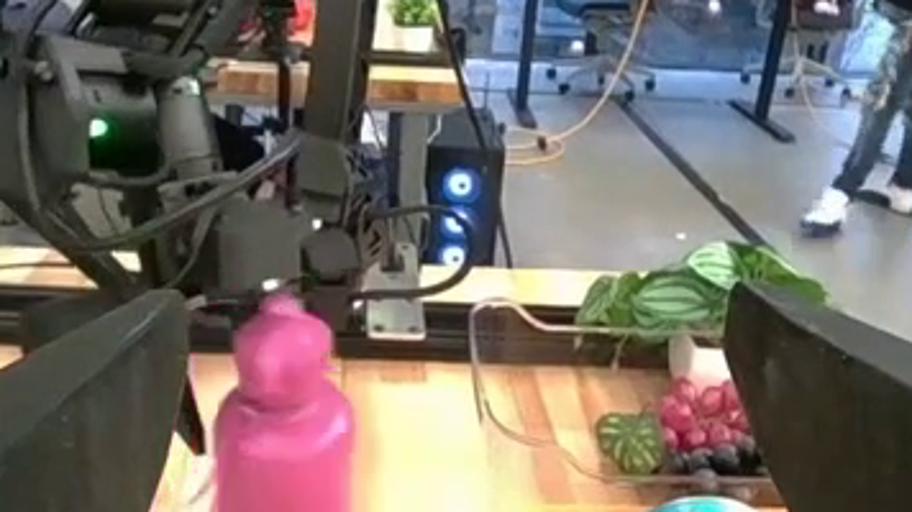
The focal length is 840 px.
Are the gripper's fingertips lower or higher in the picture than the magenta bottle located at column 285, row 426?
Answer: The gripper's fingertips are higher in the picture.
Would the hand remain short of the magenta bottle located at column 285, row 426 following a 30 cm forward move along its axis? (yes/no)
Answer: No.
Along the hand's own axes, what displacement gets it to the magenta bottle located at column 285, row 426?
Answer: Move 0.066 m left, 0.200 m down and 0.251 m forward.
